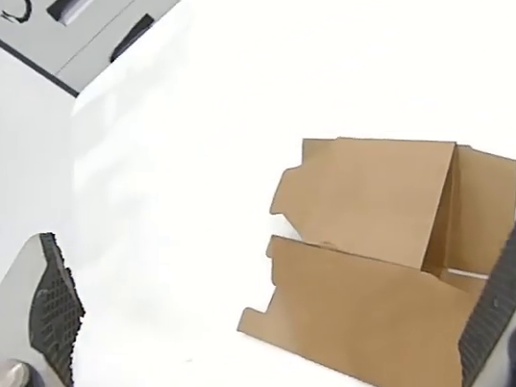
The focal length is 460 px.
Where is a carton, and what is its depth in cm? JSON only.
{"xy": [401, 225], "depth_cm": 26.0}
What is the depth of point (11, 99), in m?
2.852
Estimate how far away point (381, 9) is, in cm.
41.5
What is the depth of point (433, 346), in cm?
24.6
